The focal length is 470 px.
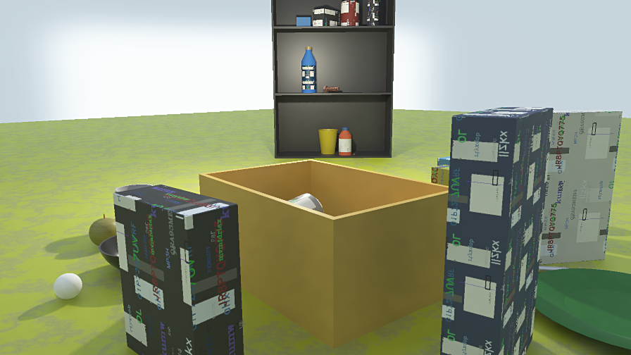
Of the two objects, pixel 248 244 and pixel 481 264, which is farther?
pixel 248 244

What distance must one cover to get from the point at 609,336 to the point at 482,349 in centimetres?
26.0

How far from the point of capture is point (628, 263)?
861 millimetres

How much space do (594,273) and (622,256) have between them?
0.165m

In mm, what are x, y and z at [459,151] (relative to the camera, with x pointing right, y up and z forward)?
(133, 24, 432)

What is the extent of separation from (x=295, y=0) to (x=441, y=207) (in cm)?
170.7

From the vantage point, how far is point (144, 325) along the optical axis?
55.7 centimetres

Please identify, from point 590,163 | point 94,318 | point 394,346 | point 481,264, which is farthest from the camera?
point 590,163

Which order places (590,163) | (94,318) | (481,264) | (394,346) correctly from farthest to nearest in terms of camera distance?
1. (590,163)
2. (94,318)
3. (394,346)
4. (481,264)

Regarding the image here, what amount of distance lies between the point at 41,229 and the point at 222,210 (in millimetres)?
819

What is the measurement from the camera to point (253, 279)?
2.417ft

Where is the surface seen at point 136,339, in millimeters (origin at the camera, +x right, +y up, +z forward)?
(-221, -201, 576)

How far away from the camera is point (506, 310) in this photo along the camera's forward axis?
1.479 feet

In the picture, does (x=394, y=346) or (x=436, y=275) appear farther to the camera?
(x=436, y=275)

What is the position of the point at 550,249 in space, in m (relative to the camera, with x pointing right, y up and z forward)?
(0.431, -0.133, 0.856)

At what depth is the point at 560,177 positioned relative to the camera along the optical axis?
2.724ft

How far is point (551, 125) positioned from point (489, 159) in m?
0.186

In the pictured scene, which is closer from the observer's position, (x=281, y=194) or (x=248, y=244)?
(x=248, y=244)

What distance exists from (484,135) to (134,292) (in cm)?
43.2

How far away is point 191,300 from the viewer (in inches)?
18.67

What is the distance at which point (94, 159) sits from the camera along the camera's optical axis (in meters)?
2.124

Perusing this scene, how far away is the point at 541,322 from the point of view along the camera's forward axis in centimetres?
65.3

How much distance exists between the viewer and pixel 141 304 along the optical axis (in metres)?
0.552
